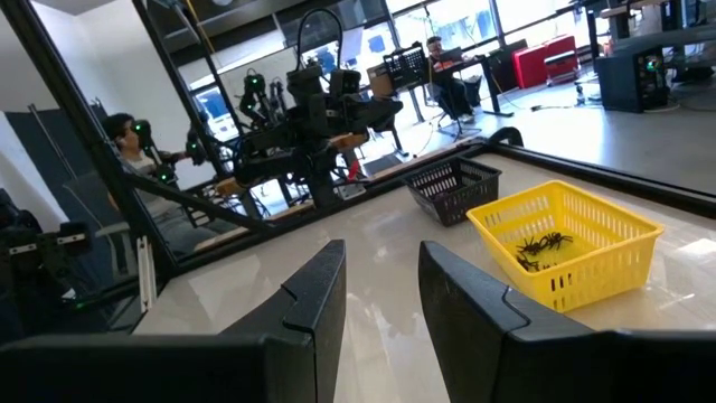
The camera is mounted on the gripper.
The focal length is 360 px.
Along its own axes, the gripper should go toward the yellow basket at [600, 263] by 187 mm right and 93 mm down.
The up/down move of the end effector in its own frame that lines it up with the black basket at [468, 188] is 113 mm down.
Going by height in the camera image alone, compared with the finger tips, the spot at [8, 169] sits higher.
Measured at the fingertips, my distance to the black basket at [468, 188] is 446 mm.
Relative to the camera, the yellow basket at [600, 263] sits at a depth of 289 mm.
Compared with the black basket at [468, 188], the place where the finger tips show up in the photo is lower.
